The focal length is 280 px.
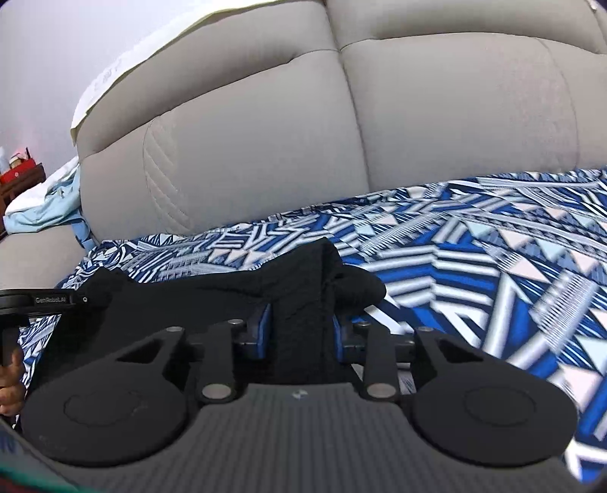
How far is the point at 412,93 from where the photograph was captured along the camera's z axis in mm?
344

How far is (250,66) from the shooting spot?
0.408m

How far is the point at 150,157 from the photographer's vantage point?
1.482 ft

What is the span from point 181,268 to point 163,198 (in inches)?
8.05

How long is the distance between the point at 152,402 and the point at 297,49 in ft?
1.608

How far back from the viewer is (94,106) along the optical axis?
0.486m

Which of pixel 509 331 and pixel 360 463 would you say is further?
pixel 509 331

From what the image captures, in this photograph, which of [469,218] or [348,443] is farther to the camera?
[469,218]

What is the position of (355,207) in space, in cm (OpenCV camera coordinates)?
(7.1, -4.4, 36.3)

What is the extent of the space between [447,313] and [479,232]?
0.341ft

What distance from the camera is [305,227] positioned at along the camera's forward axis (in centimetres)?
34.2

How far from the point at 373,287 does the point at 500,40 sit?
450 mm

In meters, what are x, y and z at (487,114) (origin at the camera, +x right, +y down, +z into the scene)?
(0.267, -0.181, 0.310)

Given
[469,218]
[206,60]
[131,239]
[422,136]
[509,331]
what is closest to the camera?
[509,331]

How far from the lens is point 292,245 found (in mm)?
297

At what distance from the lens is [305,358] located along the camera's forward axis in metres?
0.121

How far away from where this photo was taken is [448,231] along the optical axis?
23.5 cm

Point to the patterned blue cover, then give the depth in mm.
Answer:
(474,265), 184 mm
